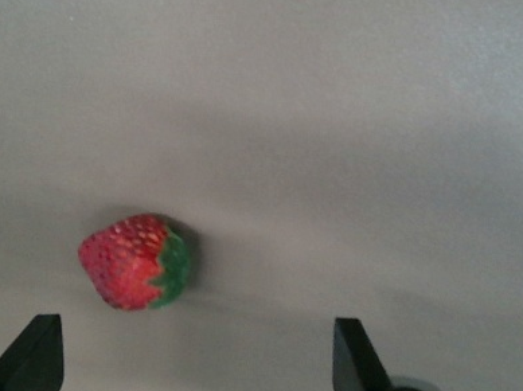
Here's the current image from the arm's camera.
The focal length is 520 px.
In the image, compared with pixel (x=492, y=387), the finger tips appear higher.
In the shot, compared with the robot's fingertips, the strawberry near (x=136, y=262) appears higher.
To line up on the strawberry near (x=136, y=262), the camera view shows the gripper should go up.
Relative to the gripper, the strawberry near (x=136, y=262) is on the left.
